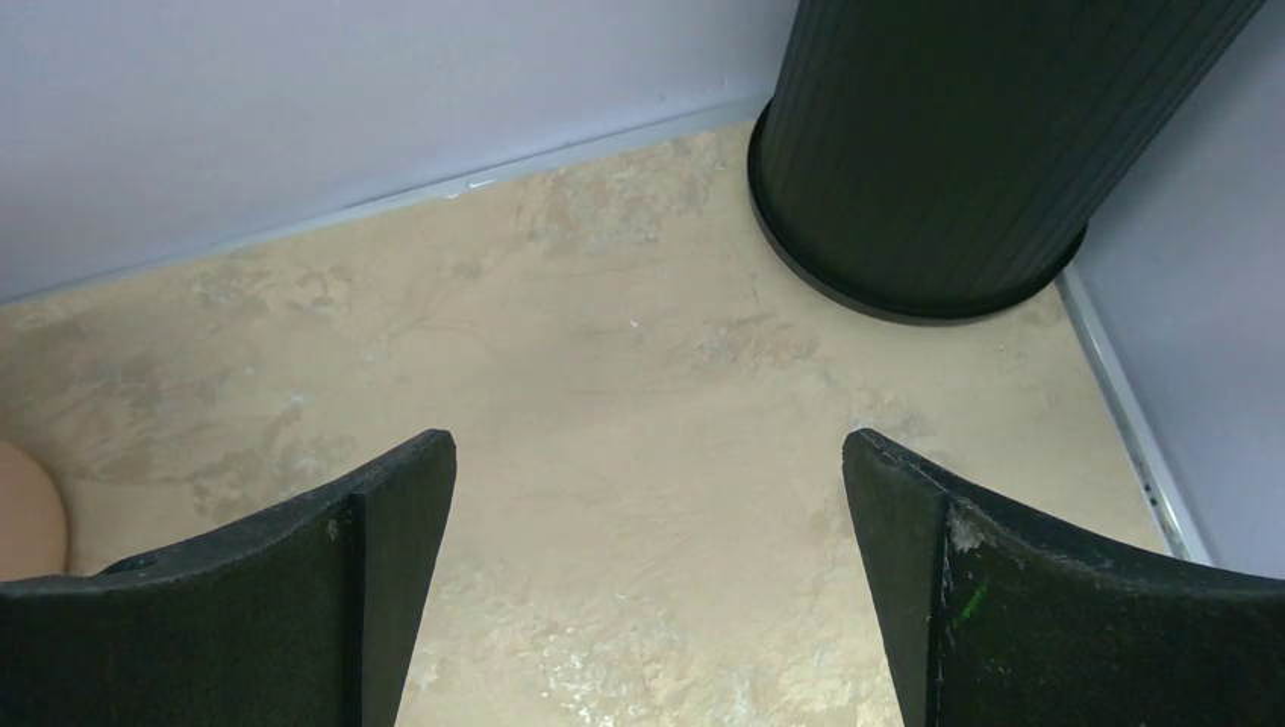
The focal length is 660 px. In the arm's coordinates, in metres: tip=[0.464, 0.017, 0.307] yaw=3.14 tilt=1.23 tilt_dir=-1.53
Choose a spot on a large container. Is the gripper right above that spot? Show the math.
Large container: at (961, 120)
Spot straight below the gripper: (713, 541)
Gap right in the picture ≈ 0.131 m
Gap up in the picture ≈ 0.173 m
Picture right, in the arm's axes = (cos(yaw), sin(yaw)) = (cos(3.14), sin(3.14)) = (-1.000, 0.002)
Picture up, in the arm's axes = (-sin(yaw), cos(yaw)) = (-0.002, -1.000)
Move = gap right × picture right + gap up × picture up = 0.131 × (-1.000, 0.002) + 0.173 × (-0.002, -1.000) = (-0.131, -0.173) m
New position = tip + move = (0.464, 0.017) + (-0.131, -0.173) = (0.333, -0.156) m
Length of the move = √((-0.131)² + (-0.173)²) = 0.217 m
Lined up (within 0.02 m)? 0.217 ≥ 0.02, so no
